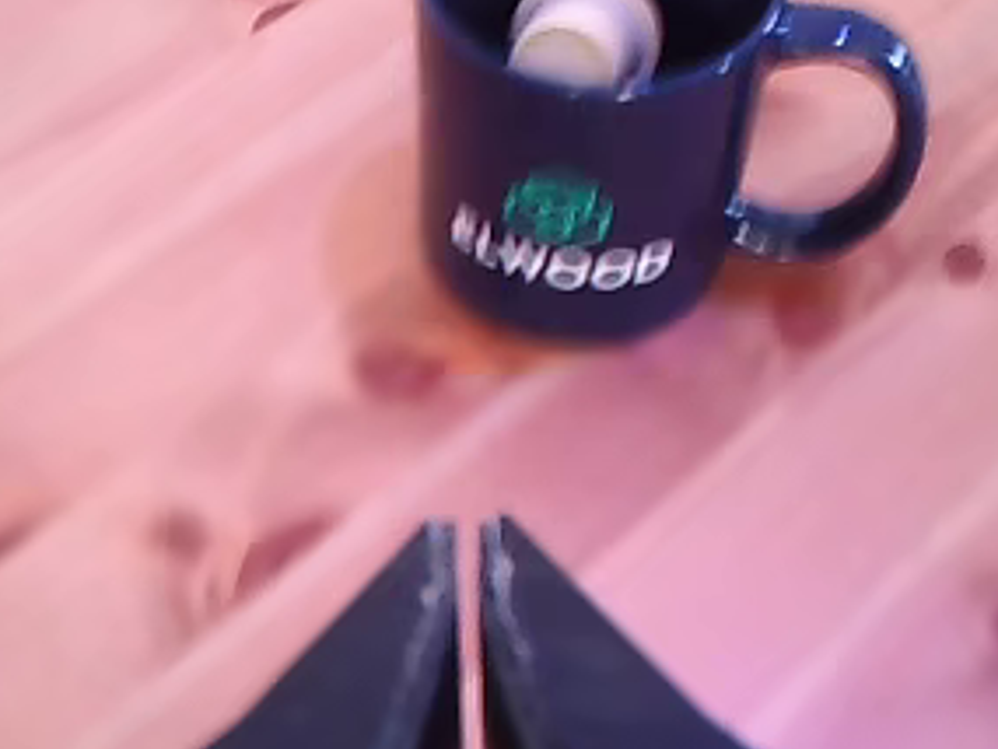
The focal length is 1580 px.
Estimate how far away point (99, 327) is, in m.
0.402
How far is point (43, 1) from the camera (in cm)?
47.5
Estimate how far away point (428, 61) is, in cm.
35.0
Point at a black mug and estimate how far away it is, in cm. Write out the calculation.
Location: (586, 215)
Endpoints: (423, 93), (920, 85)
Size in pixels = √((920 - 423)² + (93 - 85)²) = 497 px
Real size ≈ 11.1 cm
Depth = focal length · real size / size in pixels = 1580 · 11.1 / 497 = 35.3 cm
